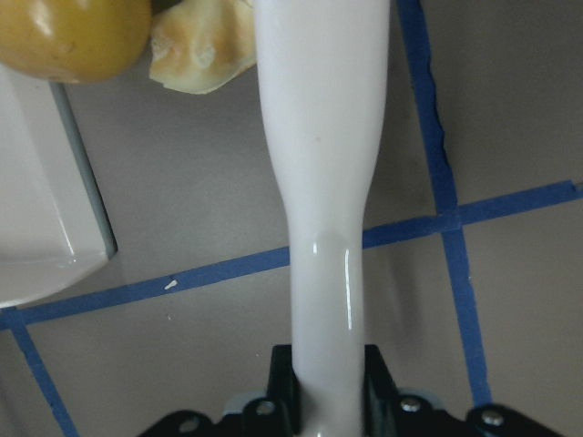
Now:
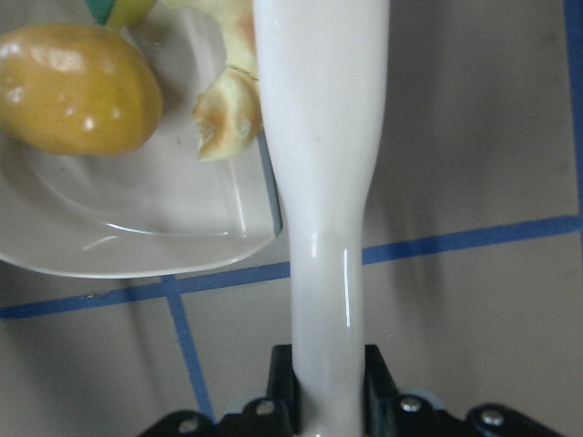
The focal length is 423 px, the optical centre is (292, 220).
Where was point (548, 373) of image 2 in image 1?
[425, 386]
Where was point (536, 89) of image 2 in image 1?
hidden
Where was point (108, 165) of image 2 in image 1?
out of view
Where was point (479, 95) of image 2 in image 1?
hidden
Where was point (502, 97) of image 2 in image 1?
hidden
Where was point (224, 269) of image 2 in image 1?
[66, 296]
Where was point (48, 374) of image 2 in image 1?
out of view
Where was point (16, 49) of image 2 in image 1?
out of view
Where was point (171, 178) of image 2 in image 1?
out of view
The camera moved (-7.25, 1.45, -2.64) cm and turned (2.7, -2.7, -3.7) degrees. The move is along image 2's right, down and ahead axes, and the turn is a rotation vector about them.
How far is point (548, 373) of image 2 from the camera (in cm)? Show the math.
Match in image 1: (425, 386)
Lens distortion: small
With the camera's turn undone = (425, 386) rotated by (-2.7, 2.7, 3.7) degrees = (438, 422)
Parallax in x = 438 - 548 = -110 px
Pixels from centre = 438 - 292 = 146 px
Depth = (focal length * move right - pixels from centre * move ahead) / parallax = (423 * (-7.25) - 146 * (-2.64)) / (-110) = (-3066.75 - (-385.44)) / (-110) = -2681.31 / (-110) = 24.4 cm
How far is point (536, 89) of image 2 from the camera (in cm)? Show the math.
Match in image 1: hidden, so can't triangulate
Depth by eye: about 20.5 cm
